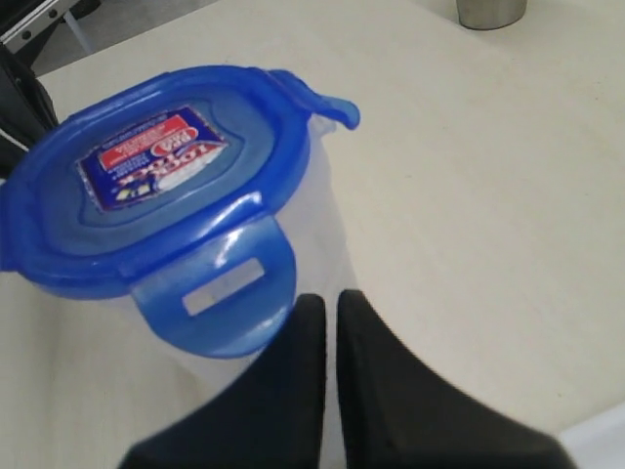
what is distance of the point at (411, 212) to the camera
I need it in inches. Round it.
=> 14 in
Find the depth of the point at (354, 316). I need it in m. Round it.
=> 0.10 m
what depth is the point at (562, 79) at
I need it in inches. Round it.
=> 16 in
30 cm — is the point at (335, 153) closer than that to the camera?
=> No
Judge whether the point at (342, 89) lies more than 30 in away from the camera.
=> No
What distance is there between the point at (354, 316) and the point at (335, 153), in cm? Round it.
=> 33 cm
